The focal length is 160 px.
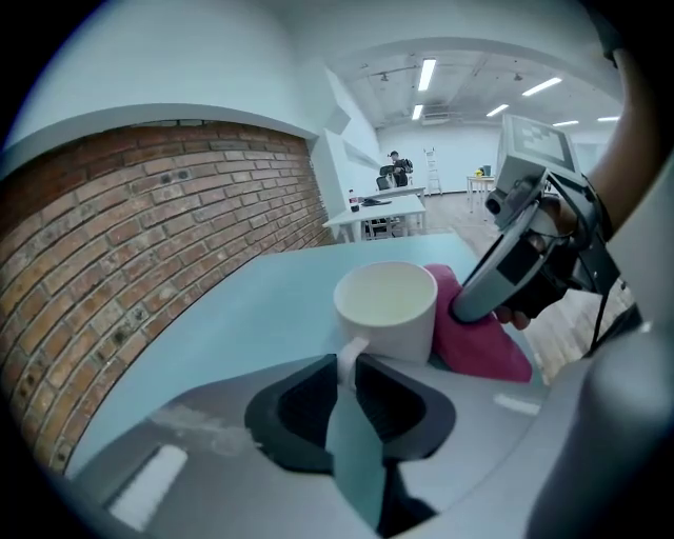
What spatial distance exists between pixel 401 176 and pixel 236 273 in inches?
128.14

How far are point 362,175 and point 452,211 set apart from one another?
6.519 ft

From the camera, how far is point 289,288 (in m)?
0.357

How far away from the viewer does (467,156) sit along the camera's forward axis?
121.59 inches

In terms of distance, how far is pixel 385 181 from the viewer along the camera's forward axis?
8.426 ft

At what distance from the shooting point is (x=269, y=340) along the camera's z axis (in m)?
0.230

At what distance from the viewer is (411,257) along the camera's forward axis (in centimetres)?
33.5

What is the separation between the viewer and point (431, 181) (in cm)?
385.8

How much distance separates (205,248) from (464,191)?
5.699m

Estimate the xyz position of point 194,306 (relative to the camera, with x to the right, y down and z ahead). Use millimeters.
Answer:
(-479, 104, 411)

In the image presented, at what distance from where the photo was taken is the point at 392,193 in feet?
6.728

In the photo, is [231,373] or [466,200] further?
[466,200]

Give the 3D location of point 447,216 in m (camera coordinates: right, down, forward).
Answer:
(2.042, -1.132, 2.602)

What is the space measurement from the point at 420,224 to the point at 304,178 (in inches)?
94.44

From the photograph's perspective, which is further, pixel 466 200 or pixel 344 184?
pixel 466 200

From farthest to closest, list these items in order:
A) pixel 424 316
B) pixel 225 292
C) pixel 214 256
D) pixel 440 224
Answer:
pixel 440 224 > pixel 214 256 > pixel 225 292 > pixel 424 316

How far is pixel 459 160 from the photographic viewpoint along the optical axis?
10.626 feet
